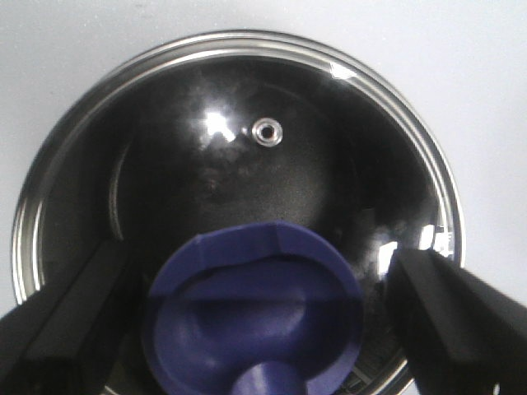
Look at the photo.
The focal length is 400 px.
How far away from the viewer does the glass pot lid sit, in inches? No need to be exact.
Maybe 9 inches.
